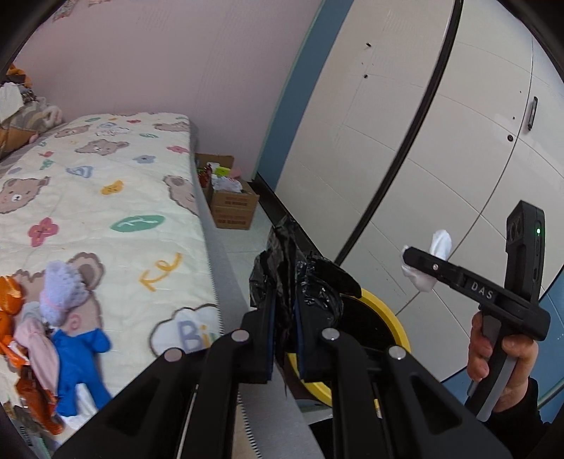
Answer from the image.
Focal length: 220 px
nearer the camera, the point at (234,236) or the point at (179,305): point at (179,305)
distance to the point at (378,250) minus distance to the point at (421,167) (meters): 0.193
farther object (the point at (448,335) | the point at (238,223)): point at (238,223)
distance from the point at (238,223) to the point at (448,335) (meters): 1.280
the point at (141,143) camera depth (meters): 0.640
